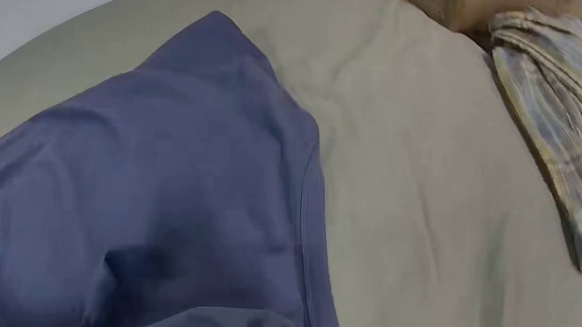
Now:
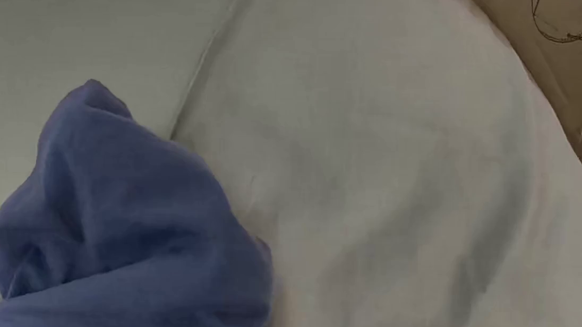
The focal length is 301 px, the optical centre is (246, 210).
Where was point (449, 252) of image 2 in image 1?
[327, 62]
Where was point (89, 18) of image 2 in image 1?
[145, 36]
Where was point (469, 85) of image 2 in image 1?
[346, 14]
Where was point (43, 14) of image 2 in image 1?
[113, 41]
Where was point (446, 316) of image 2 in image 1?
[329, 78]
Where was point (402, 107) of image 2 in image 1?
[302, 29]
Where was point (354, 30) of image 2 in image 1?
[280, 10]
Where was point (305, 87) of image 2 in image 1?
[256, 34]
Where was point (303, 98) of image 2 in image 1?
[255, 37]
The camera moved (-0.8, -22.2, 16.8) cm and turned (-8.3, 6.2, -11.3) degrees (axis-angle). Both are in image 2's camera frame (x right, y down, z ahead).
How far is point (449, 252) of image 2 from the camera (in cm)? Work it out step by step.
In image 1: (327, 62)
Lens distortion: too large to triangulate
Depth ≈ 13.4 cm
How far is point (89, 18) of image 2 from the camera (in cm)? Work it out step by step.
In image 1: (145, 36)
Lens distortion: too large to triangulate
Depth ≈ 21.6 cm
